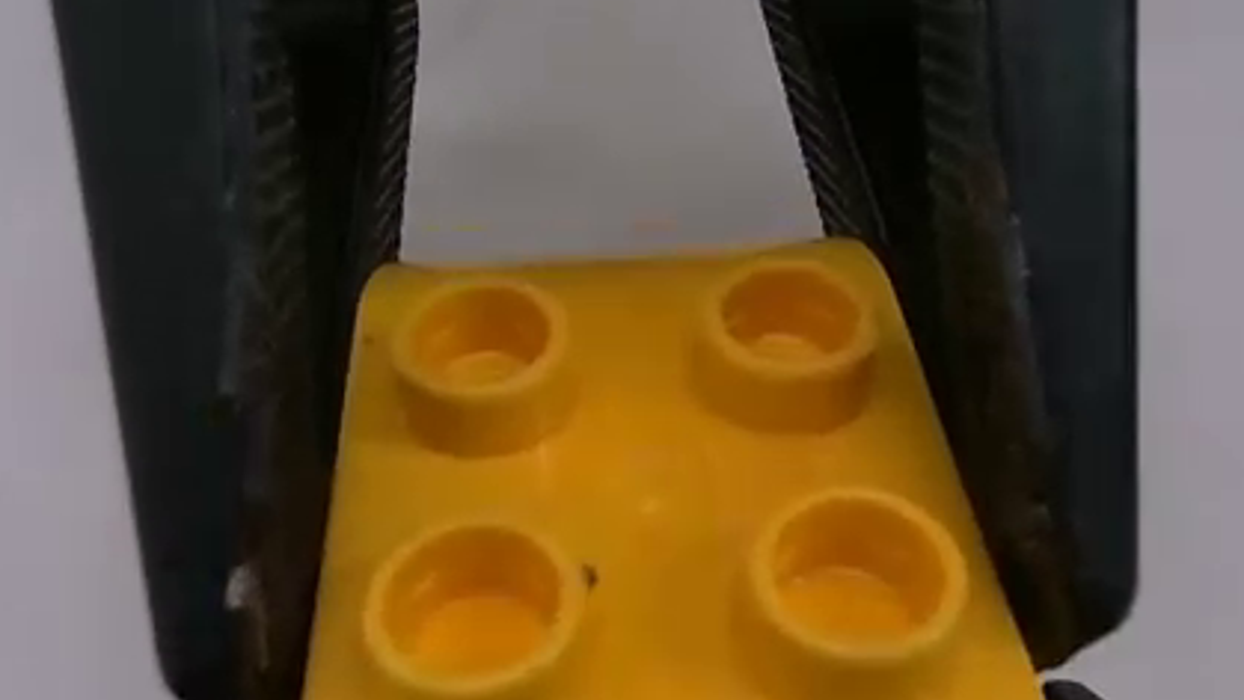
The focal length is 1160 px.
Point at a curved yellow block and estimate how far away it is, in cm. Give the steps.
Position in the image: (630, 508)
Opposite edges: (313, 639), (1022, 639)
Apparent size = 1022 - 313 = 709 px
Actual size ≈ 3.2 cm
Depth = focal length × actual size / apparent size = 1160 × 3.2 / 709 = 5.2 cm
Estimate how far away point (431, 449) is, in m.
0.06
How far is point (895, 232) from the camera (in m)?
0.08
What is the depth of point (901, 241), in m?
0.08
